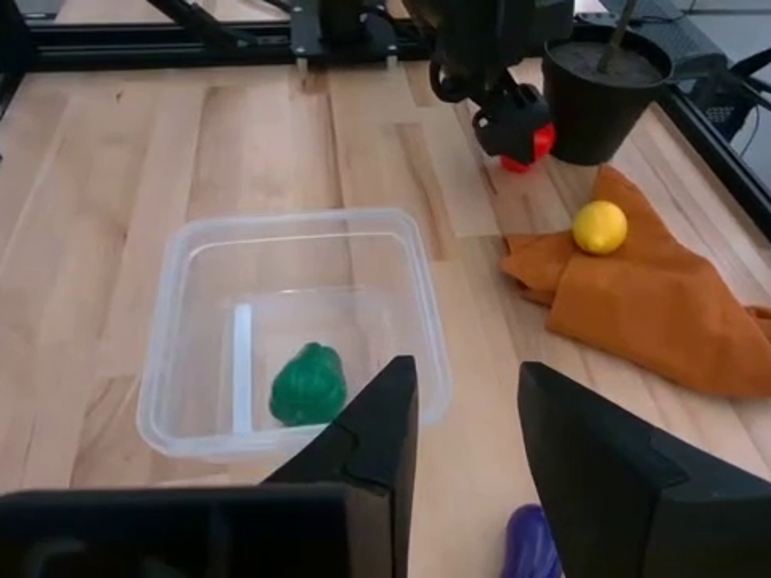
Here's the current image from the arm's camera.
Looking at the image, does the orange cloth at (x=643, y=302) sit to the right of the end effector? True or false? true
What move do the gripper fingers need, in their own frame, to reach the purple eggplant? 5.3cm to the right / 17.3cm down / 11.6cm forward
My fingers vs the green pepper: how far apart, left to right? 7.3cm to the left
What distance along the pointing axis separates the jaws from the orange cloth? 26.0cm
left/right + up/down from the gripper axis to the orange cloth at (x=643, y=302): 15.7cm to the right / 8.4cm down
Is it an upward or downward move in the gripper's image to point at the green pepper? down
